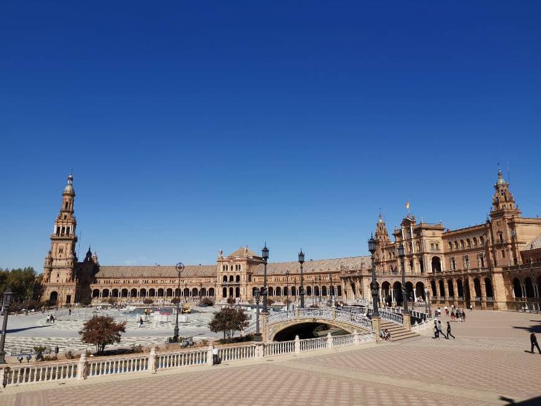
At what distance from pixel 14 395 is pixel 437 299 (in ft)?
243

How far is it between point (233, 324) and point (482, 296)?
48612 millimetres

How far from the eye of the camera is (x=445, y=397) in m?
11.9

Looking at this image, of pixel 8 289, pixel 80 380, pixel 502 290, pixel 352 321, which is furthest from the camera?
pixel 502 290

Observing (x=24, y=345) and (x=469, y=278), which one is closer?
(x=24, y=345)

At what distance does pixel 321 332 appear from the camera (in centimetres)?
5647

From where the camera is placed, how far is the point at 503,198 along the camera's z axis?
213ft

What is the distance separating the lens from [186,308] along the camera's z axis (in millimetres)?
75483

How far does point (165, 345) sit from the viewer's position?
32.5 meters

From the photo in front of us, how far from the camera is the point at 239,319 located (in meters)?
34.6

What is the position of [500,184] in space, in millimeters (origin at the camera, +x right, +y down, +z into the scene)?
(37637, -3092, 65346)

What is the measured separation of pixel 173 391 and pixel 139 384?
1.80 m

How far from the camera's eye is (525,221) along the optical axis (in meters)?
63.3

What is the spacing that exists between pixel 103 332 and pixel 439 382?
21.7 meters

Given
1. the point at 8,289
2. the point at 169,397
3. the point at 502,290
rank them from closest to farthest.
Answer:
the point at 169,397 < the point at 8,289 < the point at 502,290

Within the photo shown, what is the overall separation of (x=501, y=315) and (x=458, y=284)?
22563 mm

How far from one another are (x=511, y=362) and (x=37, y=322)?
62868 mm

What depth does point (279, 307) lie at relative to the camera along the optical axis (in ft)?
261

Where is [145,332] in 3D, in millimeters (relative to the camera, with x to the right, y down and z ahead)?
(-14521, 15068, 46578)

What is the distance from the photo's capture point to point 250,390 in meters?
13.1

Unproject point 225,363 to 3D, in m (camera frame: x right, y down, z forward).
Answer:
(-2.09, 7.35, 18.33)

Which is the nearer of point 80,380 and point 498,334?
point 80,380

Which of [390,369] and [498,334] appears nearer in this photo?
[390,369]
